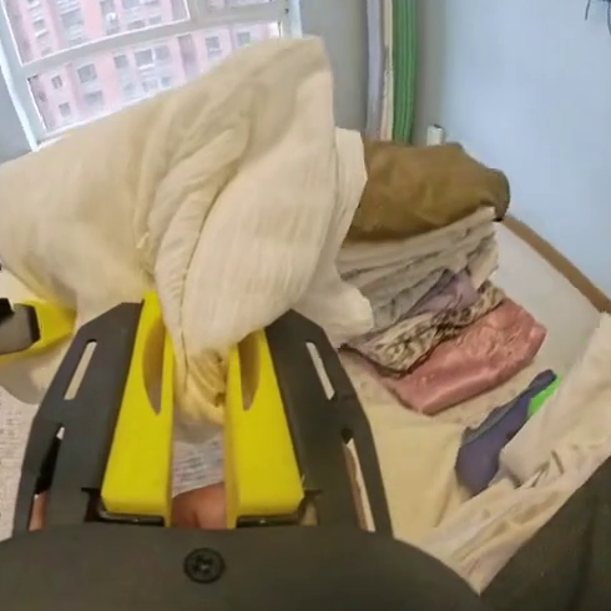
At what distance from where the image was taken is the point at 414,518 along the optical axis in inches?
17.14

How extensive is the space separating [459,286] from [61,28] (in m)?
2.751

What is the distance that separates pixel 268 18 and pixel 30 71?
1.831 m

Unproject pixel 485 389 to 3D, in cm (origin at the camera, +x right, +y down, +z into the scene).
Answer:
(35.4, 15.8, 63.8)

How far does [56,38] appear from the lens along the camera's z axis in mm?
1520

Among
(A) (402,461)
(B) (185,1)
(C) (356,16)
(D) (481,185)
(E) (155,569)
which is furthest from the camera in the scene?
(C) (356,16)

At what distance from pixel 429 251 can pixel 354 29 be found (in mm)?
2599

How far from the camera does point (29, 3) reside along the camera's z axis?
4.036 feet

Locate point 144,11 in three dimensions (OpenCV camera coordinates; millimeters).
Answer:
(-987, -2105, 1749)

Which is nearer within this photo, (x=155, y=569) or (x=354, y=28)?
(x=155, y=569)

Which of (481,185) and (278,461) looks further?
(481,185)

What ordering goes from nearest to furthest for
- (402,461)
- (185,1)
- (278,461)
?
1. (278,461)
2. (402,461)
3. (185,1)

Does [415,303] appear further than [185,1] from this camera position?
No

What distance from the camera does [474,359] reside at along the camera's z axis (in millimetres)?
662

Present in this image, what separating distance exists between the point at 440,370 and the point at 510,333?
19.0 cm

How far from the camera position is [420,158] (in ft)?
1.922

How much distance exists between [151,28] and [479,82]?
2.334m

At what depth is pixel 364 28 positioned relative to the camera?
2.240 m

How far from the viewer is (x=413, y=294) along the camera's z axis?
65.5cm

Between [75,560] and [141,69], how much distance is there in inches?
115.52

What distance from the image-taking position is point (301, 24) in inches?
81.99

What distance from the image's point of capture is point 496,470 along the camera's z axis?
1.474 ft

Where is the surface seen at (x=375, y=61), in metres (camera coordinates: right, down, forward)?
(0.650, -1.821, 2.323)
